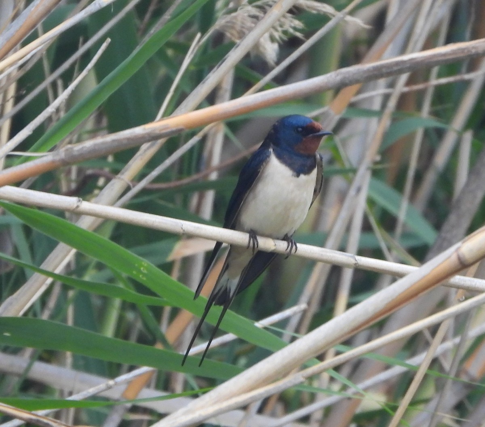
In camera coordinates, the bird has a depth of 60 cm.
